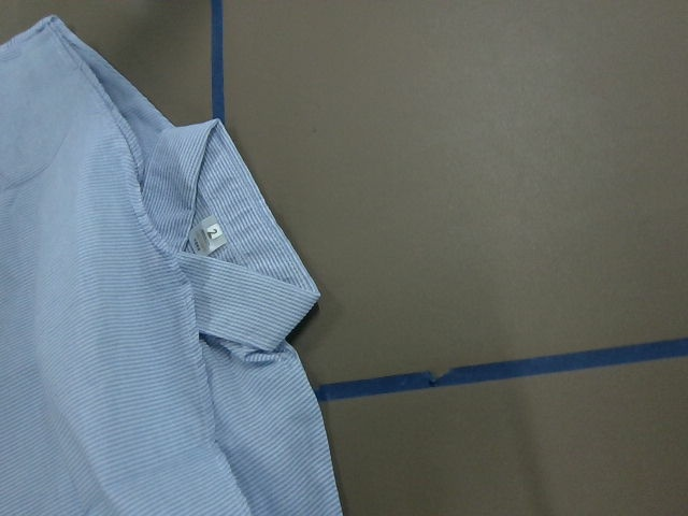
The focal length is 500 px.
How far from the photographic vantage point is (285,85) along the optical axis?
38.0 centimetres

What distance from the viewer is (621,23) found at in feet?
1.136

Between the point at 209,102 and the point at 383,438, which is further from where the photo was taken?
the point at 209,102

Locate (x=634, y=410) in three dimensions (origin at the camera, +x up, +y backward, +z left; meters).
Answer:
(-0.083, -0.269, -0.157)

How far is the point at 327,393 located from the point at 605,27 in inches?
12.40

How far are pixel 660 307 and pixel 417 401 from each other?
0.488 ft

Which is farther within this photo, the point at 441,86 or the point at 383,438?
the point at 441,86

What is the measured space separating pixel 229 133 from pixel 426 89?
149 mm

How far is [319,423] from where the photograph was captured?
0.290 metres

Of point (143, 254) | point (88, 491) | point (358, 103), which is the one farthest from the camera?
point (358, 103)

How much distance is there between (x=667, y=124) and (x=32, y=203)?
45.9 centimetres

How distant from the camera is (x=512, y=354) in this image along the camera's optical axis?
0.289 m

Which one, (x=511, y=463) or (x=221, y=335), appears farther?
(x=221, y=335)

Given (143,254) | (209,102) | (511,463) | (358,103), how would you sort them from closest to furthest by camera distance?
(511,463) → (143,254) → (358,103) → (209,102)

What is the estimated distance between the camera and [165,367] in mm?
313

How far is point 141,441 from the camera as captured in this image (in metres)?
0.292

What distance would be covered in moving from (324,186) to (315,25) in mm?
143

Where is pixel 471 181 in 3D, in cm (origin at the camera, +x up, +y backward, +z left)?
(5.0, -32.8, -8.3)

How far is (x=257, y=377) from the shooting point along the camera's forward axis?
1.005ft

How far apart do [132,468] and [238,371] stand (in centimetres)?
7.9

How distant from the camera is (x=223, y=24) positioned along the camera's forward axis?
0.411 meters

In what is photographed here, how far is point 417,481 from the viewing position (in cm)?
27.6

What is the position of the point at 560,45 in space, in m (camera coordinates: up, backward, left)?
(0.148, -0.349, -0.151)
